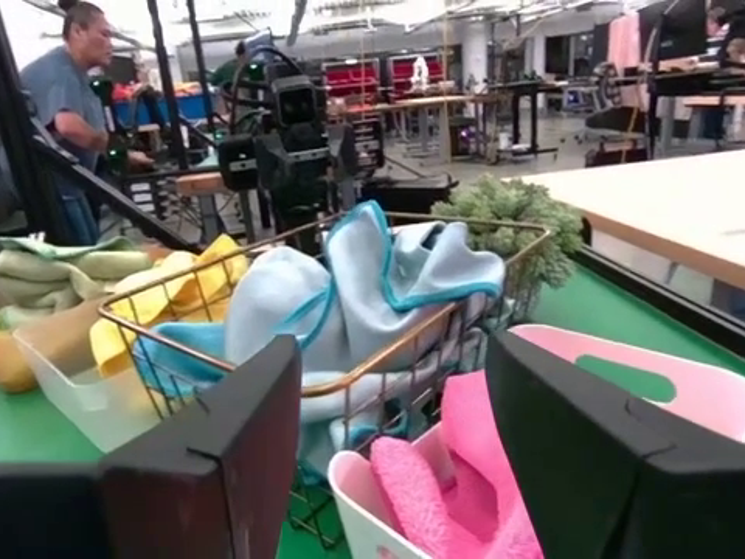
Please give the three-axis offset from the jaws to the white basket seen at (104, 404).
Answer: left: 18.2 cm / down: 15.5 cm / forward: 21.0 cm
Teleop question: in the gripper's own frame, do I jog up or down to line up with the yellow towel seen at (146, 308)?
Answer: down
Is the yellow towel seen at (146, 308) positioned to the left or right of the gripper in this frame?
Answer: left
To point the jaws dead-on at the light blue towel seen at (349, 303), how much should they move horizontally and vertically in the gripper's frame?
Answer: left: 0.6 cm / down: 7.4 cm
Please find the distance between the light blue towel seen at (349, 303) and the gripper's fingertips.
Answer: 21.9 cm
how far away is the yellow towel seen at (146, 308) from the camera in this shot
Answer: 43.8 cm
